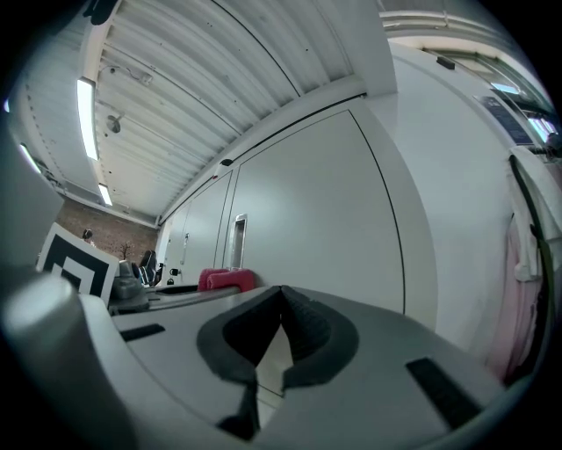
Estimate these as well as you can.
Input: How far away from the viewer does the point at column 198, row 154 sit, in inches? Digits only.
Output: 56.9
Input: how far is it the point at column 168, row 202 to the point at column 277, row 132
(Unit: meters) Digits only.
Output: 3.097
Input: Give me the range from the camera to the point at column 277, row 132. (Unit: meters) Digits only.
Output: 1.064
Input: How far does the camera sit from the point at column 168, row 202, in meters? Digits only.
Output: 2.605
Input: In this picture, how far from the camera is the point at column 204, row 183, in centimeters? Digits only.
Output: 169.7
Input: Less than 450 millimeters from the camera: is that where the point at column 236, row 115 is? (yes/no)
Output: no
